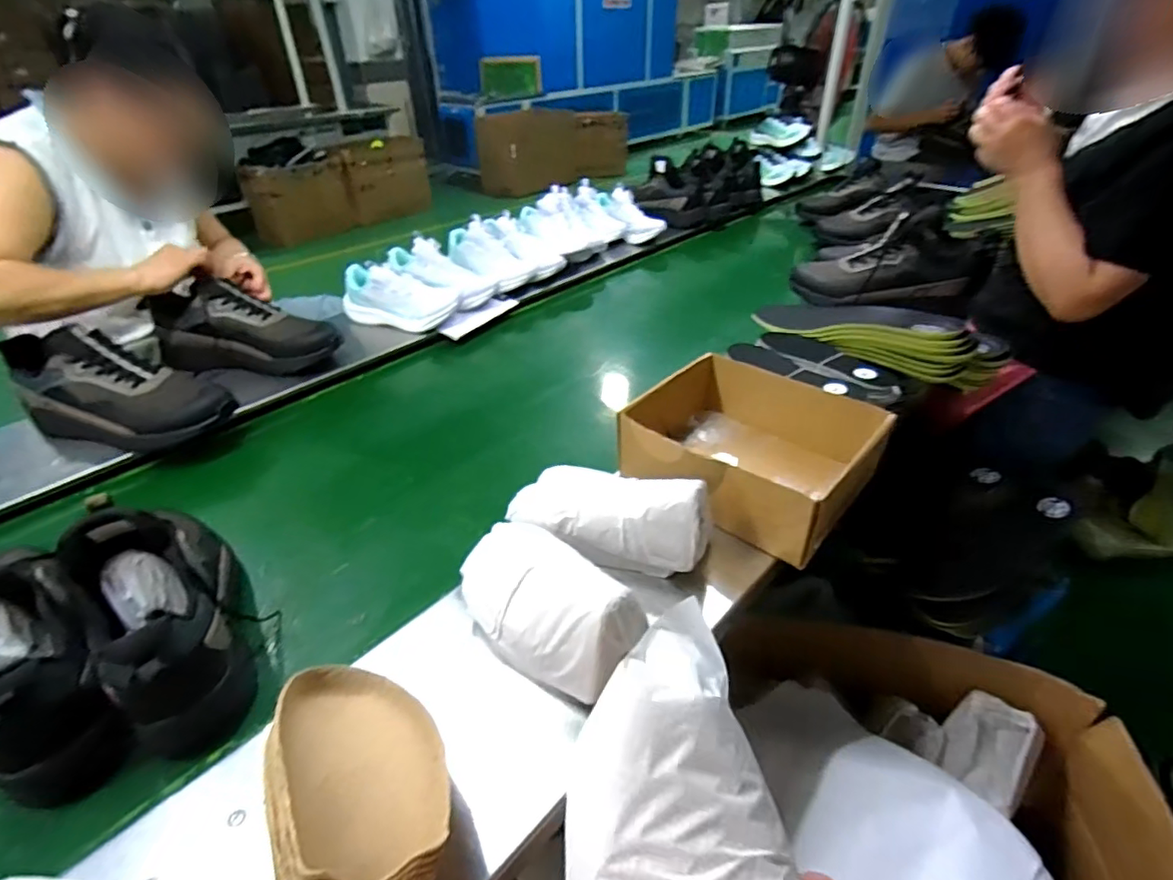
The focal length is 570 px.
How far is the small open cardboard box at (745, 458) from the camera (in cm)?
73.2
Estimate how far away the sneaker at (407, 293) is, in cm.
115.8
